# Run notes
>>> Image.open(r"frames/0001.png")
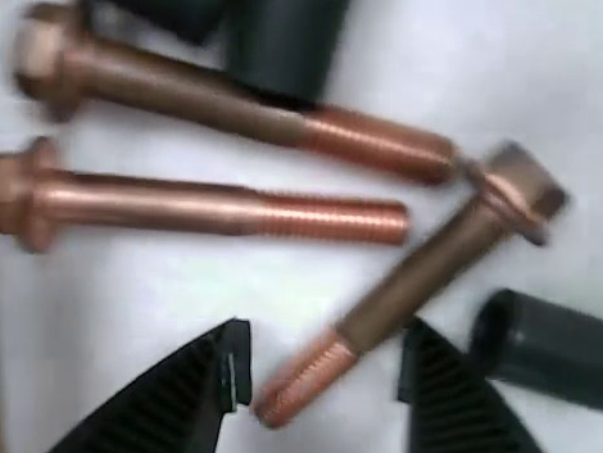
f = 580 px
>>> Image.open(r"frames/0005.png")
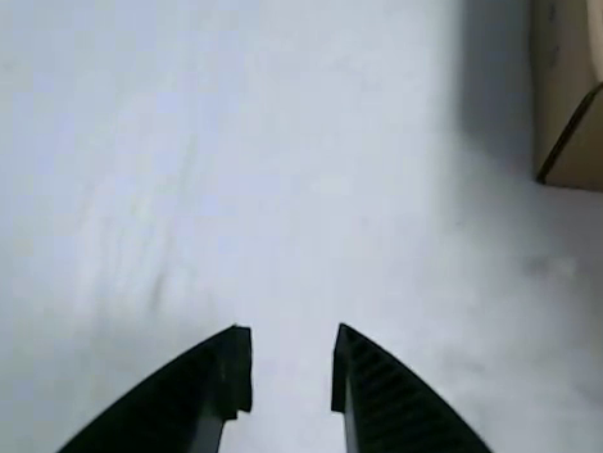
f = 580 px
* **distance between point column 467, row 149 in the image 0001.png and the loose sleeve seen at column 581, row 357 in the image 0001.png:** 4.6 cm
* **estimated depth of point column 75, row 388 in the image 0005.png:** 17.8 cm
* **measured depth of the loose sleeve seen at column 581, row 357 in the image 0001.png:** 11.4 cm
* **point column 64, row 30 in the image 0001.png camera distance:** 9.9 cm
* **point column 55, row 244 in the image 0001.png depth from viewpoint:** 12.2 cm
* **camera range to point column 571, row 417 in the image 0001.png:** 13.1 cm
